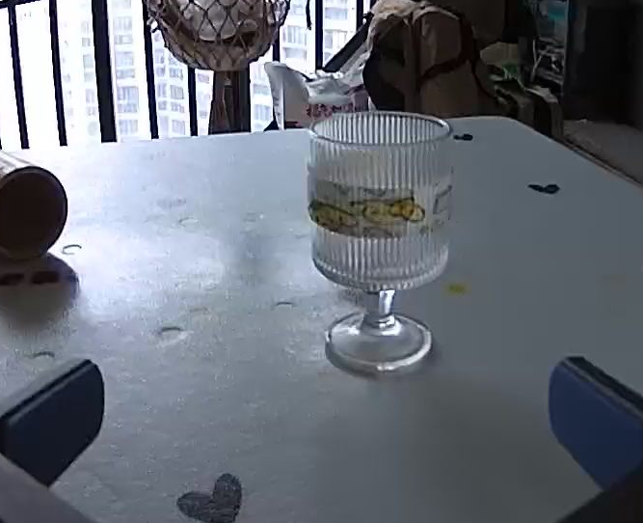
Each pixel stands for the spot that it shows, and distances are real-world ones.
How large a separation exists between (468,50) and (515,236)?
79.4 centimetres

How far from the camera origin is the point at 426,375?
0.354 m

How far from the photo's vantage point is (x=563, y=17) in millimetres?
1616

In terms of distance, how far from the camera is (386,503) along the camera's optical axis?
0.271 m

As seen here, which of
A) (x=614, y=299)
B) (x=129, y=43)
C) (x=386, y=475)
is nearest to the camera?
(x=386, y=475)

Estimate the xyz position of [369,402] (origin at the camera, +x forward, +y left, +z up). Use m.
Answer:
(0.335, -0.023, -0.067)

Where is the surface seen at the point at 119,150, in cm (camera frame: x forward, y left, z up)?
(72.6, 21.3, 11.4)

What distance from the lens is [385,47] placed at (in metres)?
1.262

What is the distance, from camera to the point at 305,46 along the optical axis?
2.144m

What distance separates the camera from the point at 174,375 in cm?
35.5

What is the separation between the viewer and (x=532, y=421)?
1.033ft

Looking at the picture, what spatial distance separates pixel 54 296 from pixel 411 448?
0.817 ft

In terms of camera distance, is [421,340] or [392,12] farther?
[392,12]

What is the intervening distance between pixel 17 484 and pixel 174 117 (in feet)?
7.075

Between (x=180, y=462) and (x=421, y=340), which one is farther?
(x=421, y=340)

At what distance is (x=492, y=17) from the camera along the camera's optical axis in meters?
1.976

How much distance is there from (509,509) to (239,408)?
5.23 inches
